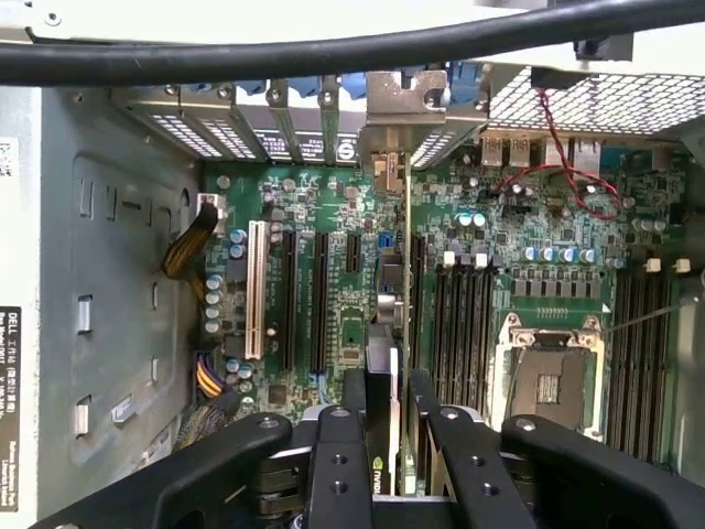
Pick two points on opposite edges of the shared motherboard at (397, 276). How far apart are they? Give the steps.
Real span ≈ 30.8 cm
Opposite edges: (206, 255), (661, 306)
Span in pixels = sqrt((661 - 206)^2 + (306 - 255)^2) = 458 px
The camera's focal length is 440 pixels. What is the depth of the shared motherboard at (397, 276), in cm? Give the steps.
Distance = focal length * real span / span in pixels = 440 * 30.8 / 458 = 29.6 cm
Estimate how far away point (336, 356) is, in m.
0.28
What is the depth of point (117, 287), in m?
0.18
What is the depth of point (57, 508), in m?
0.15
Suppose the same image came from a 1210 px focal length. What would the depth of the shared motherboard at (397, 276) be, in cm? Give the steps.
Distance = focal length * real span / span in pixels = 1210 * 30.8 / 458 = 81.4 cm
